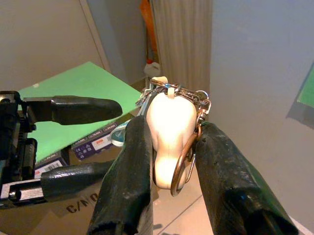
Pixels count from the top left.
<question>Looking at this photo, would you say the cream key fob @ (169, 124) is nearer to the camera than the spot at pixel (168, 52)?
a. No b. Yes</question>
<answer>b</answer>
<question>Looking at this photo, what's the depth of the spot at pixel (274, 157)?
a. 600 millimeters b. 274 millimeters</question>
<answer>a</answer>
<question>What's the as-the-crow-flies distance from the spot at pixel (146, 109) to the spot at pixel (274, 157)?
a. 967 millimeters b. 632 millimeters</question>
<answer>b</answer>
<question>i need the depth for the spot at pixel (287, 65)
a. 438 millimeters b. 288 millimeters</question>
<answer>a</answer>
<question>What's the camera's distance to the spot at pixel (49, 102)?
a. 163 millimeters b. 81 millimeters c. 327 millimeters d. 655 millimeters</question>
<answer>a</answer>
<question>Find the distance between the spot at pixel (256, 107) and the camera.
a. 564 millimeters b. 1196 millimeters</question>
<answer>a</answer>
